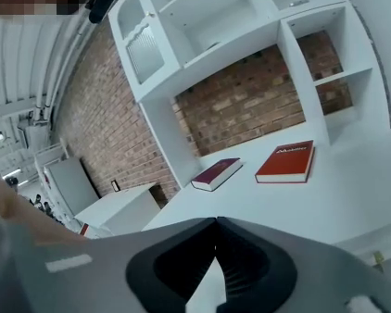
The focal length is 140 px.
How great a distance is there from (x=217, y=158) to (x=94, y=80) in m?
1.538

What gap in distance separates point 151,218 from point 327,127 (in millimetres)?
1351

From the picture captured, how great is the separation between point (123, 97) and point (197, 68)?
2.879 ft

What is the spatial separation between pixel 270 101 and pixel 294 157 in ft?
1.292

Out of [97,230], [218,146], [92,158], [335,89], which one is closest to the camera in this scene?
[335,89]

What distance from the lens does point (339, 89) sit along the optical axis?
1.416 feet

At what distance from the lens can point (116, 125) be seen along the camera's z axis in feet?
4.204

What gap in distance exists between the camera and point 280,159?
44.1cm

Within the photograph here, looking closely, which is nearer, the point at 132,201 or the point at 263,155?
the point at 263,155

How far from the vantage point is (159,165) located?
3.917 ft

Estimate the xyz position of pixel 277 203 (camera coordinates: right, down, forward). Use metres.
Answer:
(0.208, 0.127, 0.310)

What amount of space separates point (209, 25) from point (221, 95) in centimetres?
40.2

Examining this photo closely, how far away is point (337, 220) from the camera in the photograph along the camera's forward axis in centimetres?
17.0

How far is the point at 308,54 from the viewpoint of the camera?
17.61 inches

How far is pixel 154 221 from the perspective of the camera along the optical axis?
538 millimetres

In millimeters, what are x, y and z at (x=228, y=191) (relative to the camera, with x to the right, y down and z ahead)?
(119, 132, 491)

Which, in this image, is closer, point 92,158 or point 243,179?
point 243,179

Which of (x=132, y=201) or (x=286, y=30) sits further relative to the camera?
(x=132, y=201)

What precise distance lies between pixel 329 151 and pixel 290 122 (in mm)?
334

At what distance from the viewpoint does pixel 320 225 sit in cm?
18.8

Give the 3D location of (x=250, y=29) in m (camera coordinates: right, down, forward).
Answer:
(0.170, -0.428, 0.334)

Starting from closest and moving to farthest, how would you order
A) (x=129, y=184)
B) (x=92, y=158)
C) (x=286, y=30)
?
(x=286, y=30) → (x=129, y=184) → (x=92, y=158)

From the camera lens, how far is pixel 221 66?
0.597m
